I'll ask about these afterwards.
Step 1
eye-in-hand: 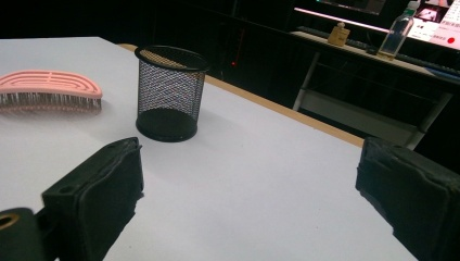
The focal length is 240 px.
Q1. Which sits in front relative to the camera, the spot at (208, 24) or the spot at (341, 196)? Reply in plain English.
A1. The spot at (341, 196), I think.

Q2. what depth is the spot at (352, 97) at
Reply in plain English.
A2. It's 1.65 meters away.

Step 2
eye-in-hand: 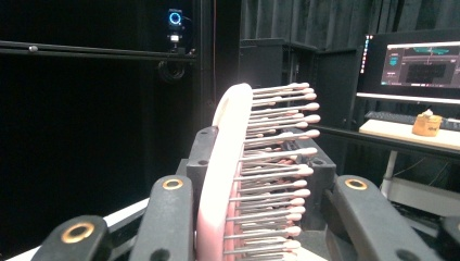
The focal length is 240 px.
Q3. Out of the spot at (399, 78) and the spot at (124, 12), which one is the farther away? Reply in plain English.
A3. The spot at (399, 78) is further away.

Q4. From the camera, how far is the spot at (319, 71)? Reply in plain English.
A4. 1.73 meters.

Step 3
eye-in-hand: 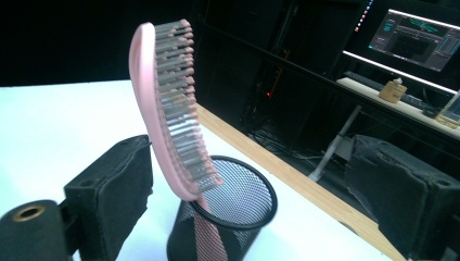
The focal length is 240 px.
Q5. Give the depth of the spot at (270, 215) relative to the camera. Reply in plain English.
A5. 0.20 meters from the camera.

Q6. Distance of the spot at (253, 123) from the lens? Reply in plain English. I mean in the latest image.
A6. 2.00 meters or so.

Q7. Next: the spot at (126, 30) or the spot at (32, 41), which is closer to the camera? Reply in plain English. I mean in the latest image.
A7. the spot at (32, 41)

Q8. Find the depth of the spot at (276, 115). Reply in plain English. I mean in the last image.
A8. Somewhere near 2.05 meters.

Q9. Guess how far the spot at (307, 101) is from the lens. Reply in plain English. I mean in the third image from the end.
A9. I'd estimate 1.74 meters.

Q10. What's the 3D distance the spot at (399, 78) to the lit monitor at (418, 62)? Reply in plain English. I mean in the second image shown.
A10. roughly 0.11 meters

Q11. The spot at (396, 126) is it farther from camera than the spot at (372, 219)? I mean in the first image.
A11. Yes.

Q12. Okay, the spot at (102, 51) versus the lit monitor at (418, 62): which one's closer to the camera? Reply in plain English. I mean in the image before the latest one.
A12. Going with the spot at (102, 51).

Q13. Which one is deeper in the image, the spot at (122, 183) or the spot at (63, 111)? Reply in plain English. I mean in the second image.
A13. It would be the spot at (122, 183).

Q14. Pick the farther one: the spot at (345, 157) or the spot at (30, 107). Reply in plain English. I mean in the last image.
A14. The spot at (345, 157).

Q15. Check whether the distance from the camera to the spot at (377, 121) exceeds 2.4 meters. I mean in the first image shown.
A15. No.

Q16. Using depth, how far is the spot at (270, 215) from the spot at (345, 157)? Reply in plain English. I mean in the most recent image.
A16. Somewhere around 1.59 meters.

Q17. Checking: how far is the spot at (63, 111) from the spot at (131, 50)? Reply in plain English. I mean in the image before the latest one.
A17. roughly 0.39 meters

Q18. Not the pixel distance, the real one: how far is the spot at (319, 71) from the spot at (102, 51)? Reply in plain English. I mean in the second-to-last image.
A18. Around 1.41 meters, point to point.

